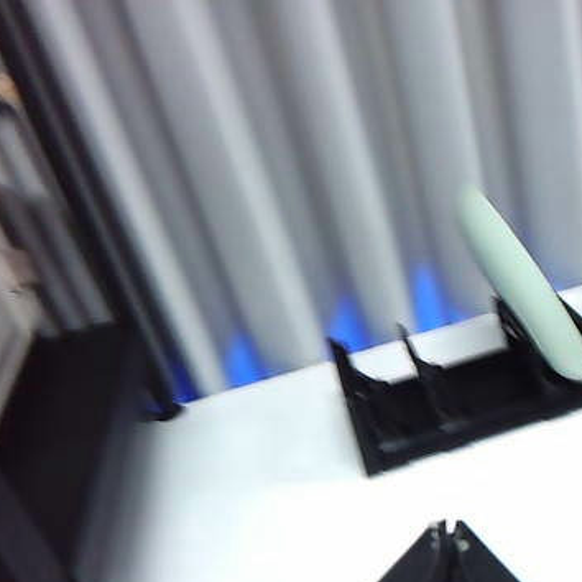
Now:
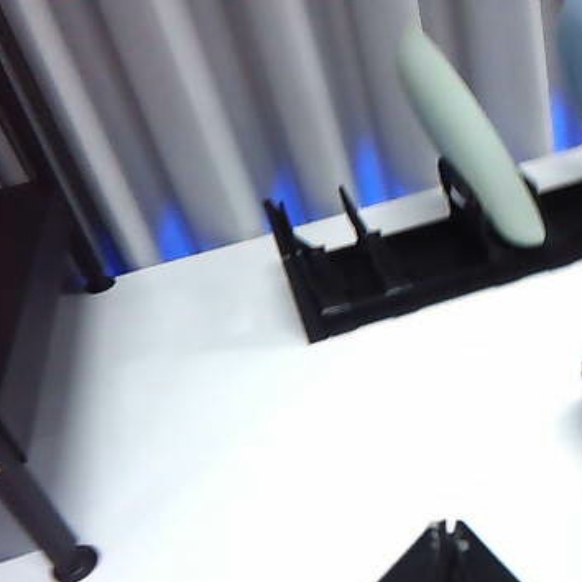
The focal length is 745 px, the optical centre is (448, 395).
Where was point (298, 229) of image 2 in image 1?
[359, 358]
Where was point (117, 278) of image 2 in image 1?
[186, 405]
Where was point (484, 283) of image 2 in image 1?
[538, 416]
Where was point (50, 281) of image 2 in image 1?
[125, 424]
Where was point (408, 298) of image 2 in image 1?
[463, 431]
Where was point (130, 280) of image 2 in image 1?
[199, 408]
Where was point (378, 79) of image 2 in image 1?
[436, 217]
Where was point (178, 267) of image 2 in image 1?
[244, 394]
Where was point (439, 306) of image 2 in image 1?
[493, 440]
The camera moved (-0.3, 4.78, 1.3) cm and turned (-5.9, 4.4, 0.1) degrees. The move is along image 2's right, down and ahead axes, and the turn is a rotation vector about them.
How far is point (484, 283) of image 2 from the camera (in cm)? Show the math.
In image 1: (538, 416)
Lens distortion: small
Without the rotation = (538, 416) rotated by (5.9, -4.4, -0.1) degrees = (480, 339)
Parallax in y = 339 - 283 = 56 px
Pixels from centre = 339 - 395 = -56 px
Depth = (focal length · move down - pixels from centre · move ahead) / parallax = (745 · 4.78 - (-56) · 1.3) / 56 = (3561.1 - (-72.8)) / 56 = 3633.9 / 56 = 64.9 cm
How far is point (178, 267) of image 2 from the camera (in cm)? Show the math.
In image 1: (244, 394)
Lens distortion: small
Without the rotation = (244, 394) rotated by (5.9, -4.4, -0.1) degrees = (180, 316)
Parallax in y = 316 - 267 = 49 px
Pixels from centre = 316 - 395 = -79 px
Depth = (focal length · move down - pixels from centre · move ahead) / parallax = (745 · 4.78 - (-79) · 1.3) / 49 = (3561.1 - (-102.7)) / 49 = 3663.8 / 49 = 74.8 cm
